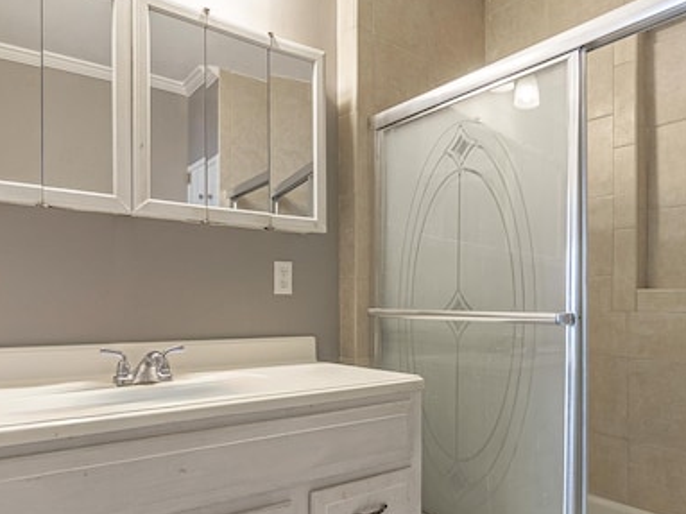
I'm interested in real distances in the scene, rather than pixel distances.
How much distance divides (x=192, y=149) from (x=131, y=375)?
2.17 ft

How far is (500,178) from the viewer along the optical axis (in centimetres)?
154

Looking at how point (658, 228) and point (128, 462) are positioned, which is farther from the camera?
point (658, 228)

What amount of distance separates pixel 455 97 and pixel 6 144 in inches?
49.6

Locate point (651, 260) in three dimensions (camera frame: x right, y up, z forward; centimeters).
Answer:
(118, -2, 193)

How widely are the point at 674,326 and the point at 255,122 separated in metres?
1.62

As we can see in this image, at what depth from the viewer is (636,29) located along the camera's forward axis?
3.87 feet

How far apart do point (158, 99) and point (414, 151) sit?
0.84 metres

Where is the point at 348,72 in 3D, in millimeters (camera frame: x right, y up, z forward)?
(23, 663, 1916)

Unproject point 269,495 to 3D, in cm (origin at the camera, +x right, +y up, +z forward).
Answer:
(-15, -50, 102)

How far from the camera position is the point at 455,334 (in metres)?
1.65

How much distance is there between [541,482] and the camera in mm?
1323

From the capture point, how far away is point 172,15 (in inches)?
60.0

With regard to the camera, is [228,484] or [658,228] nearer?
[228,484]

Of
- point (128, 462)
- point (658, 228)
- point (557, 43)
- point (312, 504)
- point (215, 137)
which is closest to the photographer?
point (128, 462)

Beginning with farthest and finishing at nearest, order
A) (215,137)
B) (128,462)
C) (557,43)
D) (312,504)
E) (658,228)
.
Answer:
1. (658,228)
2. (215,137)
3. (557,43)
4. (312,504)
5. (128,462)

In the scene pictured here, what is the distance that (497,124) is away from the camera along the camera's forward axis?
155cm

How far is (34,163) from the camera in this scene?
4.27ft

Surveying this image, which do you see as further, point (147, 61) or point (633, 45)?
point (633, 45)

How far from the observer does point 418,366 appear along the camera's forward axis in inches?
69.3

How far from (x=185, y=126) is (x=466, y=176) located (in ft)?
2.87

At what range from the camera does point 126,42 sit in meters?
1.44

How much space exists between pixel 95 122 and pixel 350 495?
3.77ft
